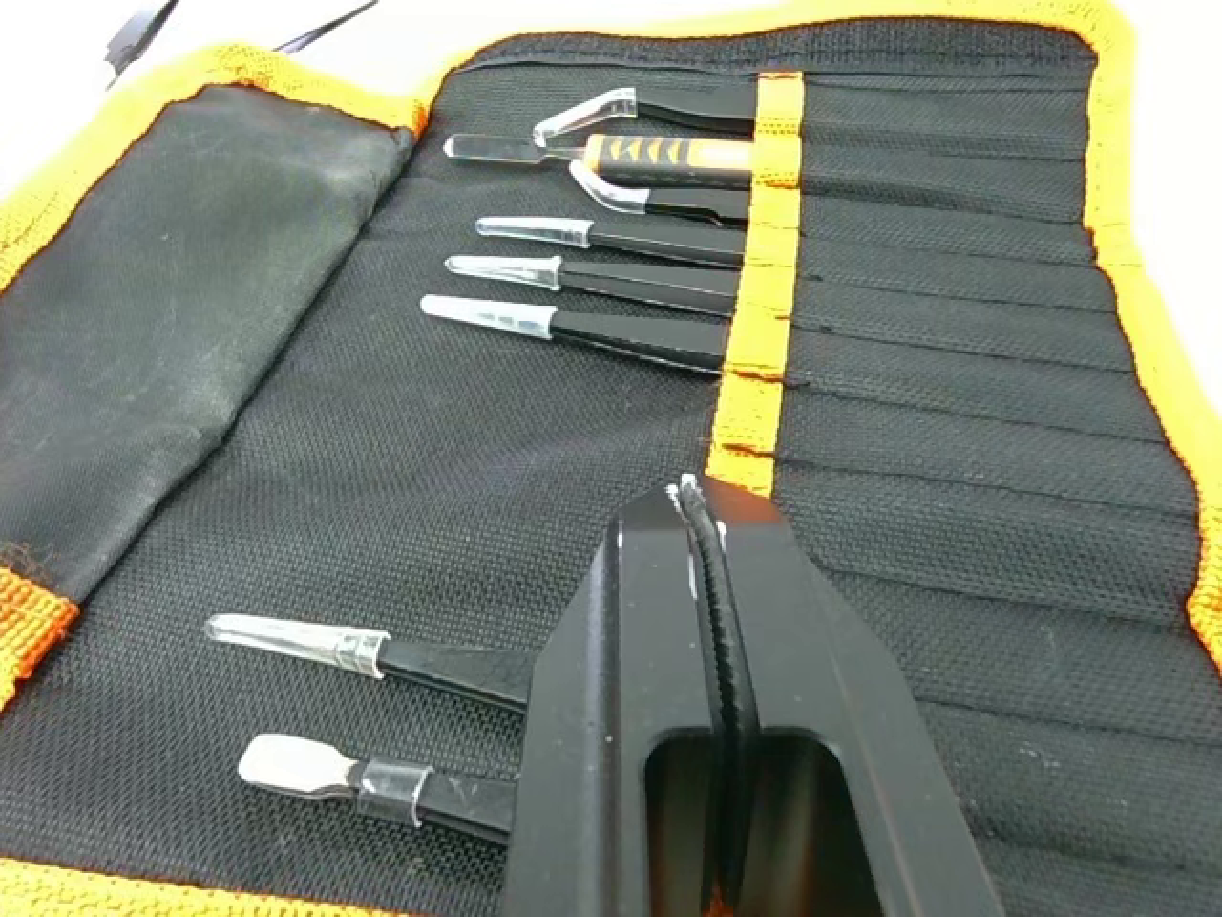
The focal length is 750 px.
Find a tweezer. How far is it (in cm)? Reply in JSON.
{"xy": [707, 291], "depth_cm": 13.8}
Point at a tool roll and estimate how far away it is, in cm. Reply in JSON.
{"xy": [243, 421], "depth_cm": 12.9}
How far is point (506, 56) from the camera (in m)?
0.192
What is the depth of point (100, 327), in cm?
13.5
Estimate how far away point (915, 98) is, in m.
0.165
